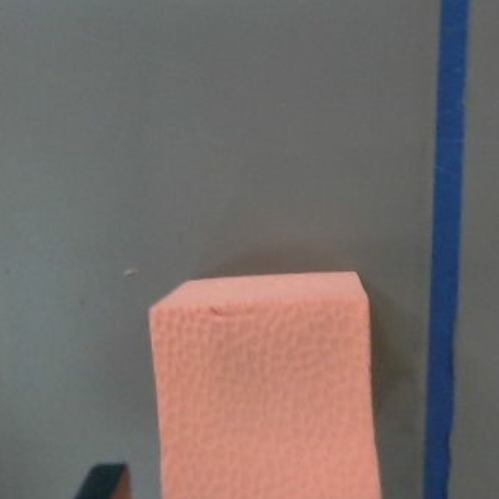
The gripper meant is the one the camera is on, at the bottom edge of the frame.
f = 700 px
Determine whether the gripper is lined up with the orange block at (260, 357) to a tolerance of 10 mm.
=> no
